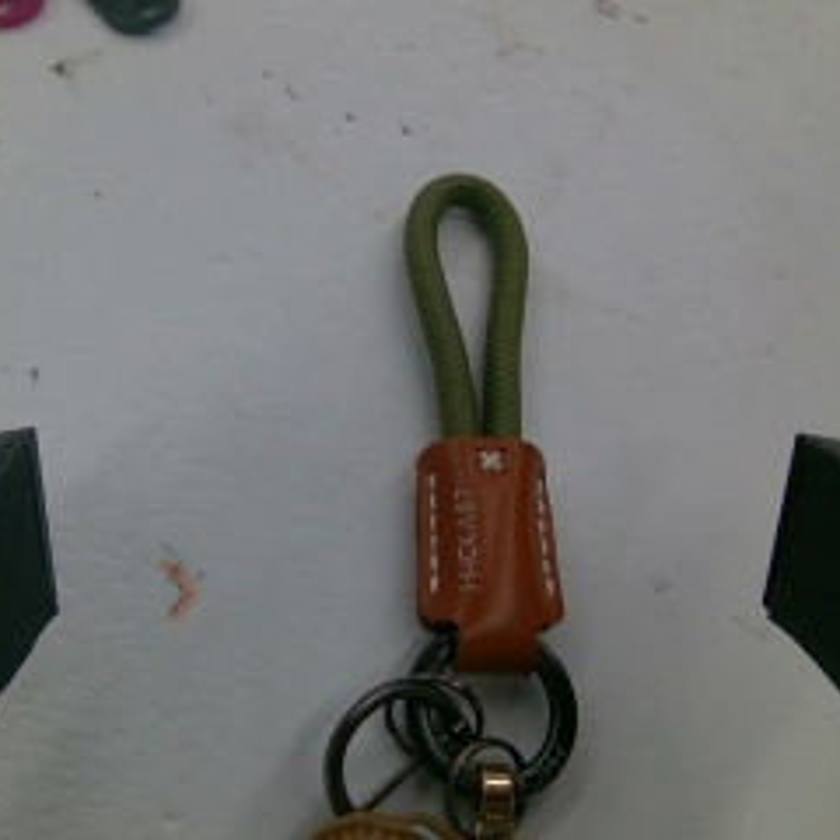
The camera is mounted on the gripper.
How big is the brown tag near 488,561 along its longest side? No need to be exact. Answer in a sentence.
From one end to the other, the brown tag near 488,561 is roughly 39 mm.

How wide should I open the fingers to get around the green strap? No need to be exact. Answer in a sentence.
The green strap has a width of 22 mm.

For my lab report, what is the width of the brown tag near 488,561? No need to be exact. Answer in a sentence.
The brown tag near 488,561 measures 22 mm across.

Could you work out the distance between the green strap near 460,190 and the brown tag near 488,561? No need to be exact. Answer in a sentence.
Between the green strap near 460,190 and the brown tag near 488,561, the distance is 86 mm.

Check which of the green strap and the brown tag near 488,561 is farther from the camera. Answer in a sentence.
Comparing how far the green strap and the brown tag near 488,561 are from the camera, the farther is the green strap.

